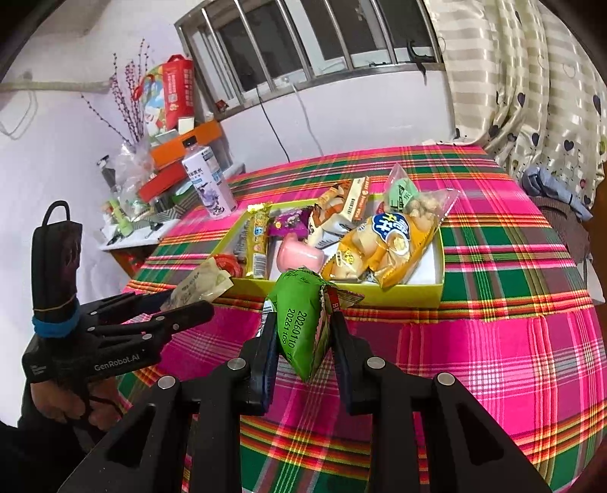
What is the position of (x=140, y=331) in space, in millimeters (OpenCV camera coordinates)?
(-112, 51, 126)

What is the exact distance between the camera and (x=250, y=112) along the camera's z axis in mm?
722

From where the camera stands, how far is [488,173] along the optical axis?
1.021ft

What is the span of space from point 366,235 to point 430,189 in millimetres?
225

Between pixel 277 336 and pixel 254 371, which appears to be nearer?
pixel 254 371

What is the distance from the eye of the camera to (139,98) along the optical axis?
23.17 inches

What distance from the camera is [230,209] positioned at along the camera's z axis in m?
0.464

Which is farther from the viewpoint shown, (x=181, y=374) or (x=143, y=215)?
(x=143, y=215)

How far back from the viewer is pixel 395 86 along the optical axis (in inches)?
20.56

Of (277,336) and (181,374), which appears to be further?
(181,374)

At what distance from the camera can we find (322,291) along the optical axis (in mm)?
112

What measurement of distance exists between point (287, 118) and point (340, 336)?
810 mm

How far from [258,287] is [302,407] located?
13.1 centimetres

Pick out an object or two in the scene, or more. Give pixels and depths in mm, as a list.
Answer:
- green packet [301, 322]: 99 mm

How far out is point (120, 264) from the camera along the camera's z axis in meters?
0.978

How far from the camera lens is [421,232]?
0.192m

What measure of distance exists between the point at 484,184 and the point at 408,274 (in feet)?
0.916

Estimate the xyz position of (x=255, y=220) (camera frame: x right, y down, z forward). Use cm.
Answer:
(-6.4, -5.0, 30.4)
